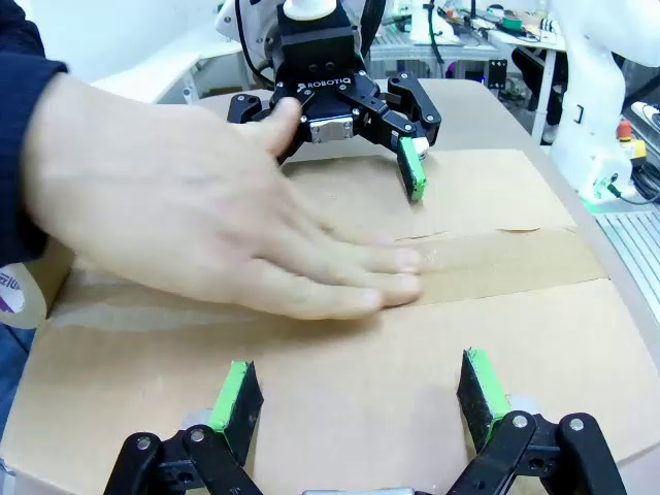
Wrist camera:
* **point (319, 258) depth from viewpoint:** 16.8 centimeters
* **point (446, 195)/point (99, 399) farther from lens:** point (446, 195)
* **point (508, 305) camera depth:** 16.0 centimeters
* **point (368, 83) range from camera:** 25.7 centimeters
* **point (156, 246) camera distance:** 12.8 centimeters
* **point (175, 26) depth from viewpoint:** 204.9 centimeters
